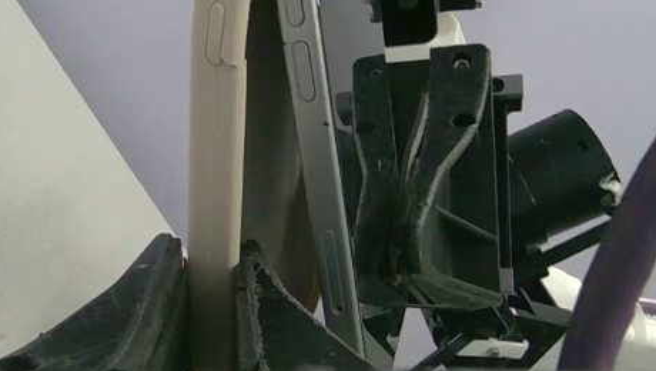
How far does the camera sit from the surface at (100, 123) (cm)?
77.2
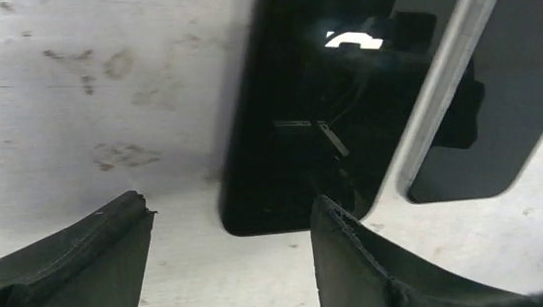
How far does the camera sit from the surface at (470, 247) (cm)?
26.0
